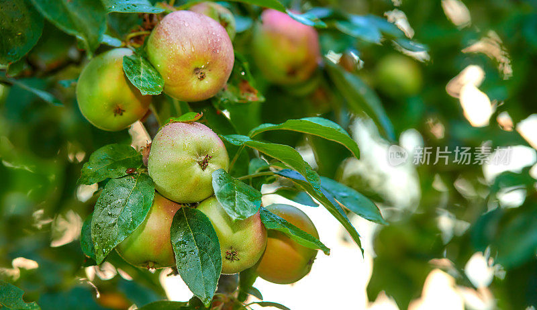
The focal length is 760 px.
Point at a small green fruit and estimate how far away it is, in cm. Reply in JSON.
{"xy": [109, 92], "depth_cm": 60.6}
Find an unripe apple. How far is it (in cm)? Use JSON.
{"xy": [190, 55], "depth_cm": 59.0}
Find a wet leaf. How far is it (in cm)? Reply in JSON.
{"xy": [197, 252], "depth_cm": 53.5}
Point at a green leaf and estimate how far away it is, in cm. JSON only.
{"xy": [314, 130], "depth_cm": 58.9}
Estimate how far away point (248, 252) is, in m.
0.56
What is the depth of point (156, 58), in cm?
59.3
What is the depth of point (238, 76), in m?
0.69
